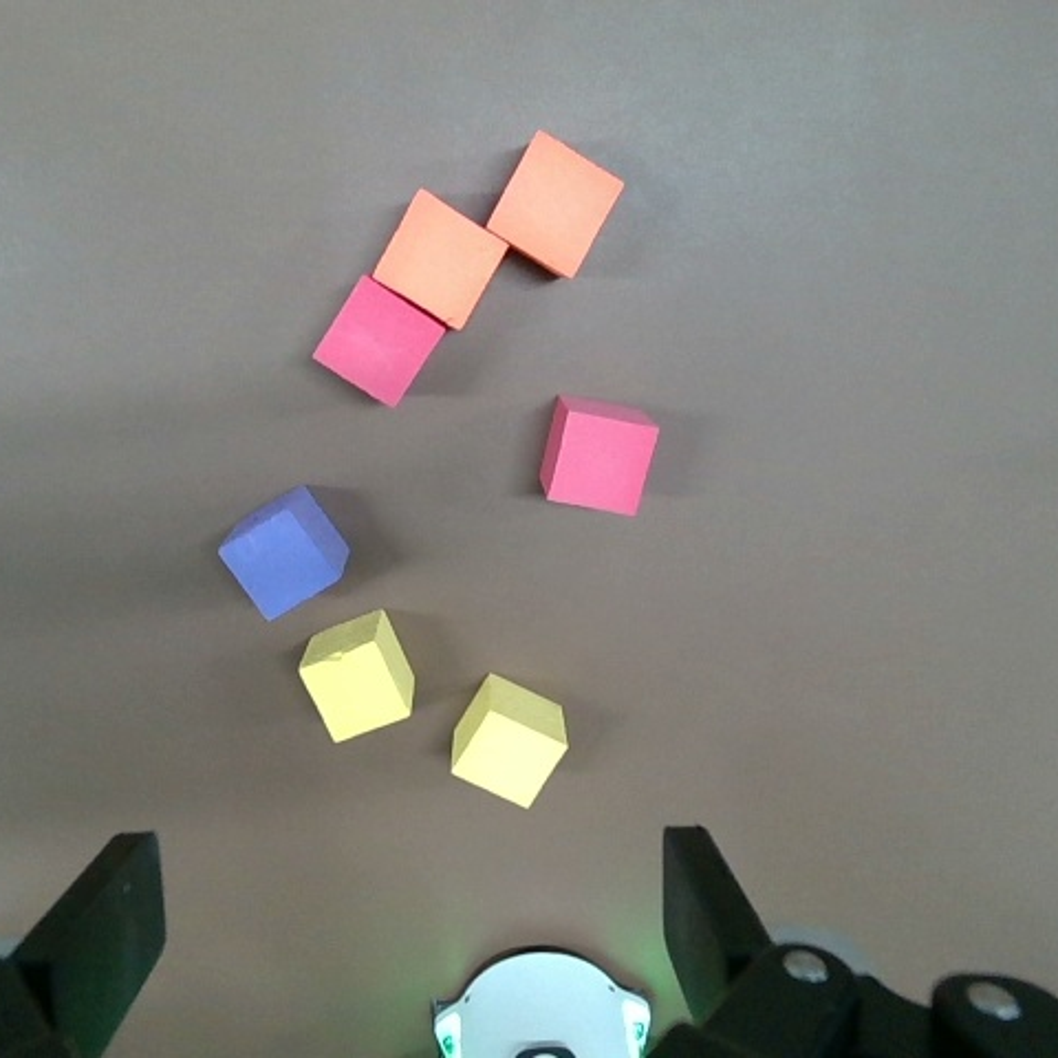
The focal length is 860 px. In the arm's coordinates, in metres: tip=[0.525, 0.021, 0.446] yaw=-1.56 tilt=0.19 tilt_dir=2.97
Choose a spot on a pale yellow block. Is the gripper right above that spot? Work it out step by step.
Pale yellow block: pixel (355, 671)
Going straight down, the gripper lands at: (468, 425)
Gap right in the picture ≈ -0.079 m
Gap up in the picture ≈ -0.160 m
Picture right, in the arm's axes = (cos(yaw), sin(yaw)) = (cos(-1.56), sin(-1.56)) = (0.011, -1.000)
Picture up, in the arm's axes = (-sin(yaw), cos(yaw)) = (1.000, 0.011)
Move = gap right × picture right + gap up × picture up = -0.079 × (0.011, -1.000) + (-0.160) × (1.000, 0.011) = (-0.161, 0.077) m
Goal = tip + move = (0.525, 0.021) + (-0.161, 0.077) = (0.364, 0.098) m
Distance to move = √((-0.161)² + 0.077²) = 0.178 m
Lined up (within 0.02 m)? 0.178 ≥ 0.02, so no
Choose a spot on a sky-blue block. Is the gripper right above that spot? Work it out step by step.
Sky-blue block: pixel (285, 552)
Going straight down, the gripper lands at: (468, 425)
Gap right in the picture ≈ -0.120 m
Gap up in the picture ≈ -0.072 m
Picture right, in the arm's axes = (cos(yaw), sin(yaw)) = (cos(-1.56), sin(-1.56)) = (0.011, -1.000)
Picture up, in the arm's axes = (-sin(yaw), cos(yaw)) = (1.000, 0.011)
Move = gap right × picture right + gap up × picture up = -0.120 × (0.011, -1.000) + (-0.072) × (1.000, 0.011) = (-0.073, 0.119) m
Goal = tip + move = (0.525, 0.021) + (-0.073, 0.119) = (0.452, 0.140) m
Distance to move = √((-0.073)² + 0.119²) = 0.140 m
Lined up (within 0.02 m)? 0.140 ≥ 0.02, so no
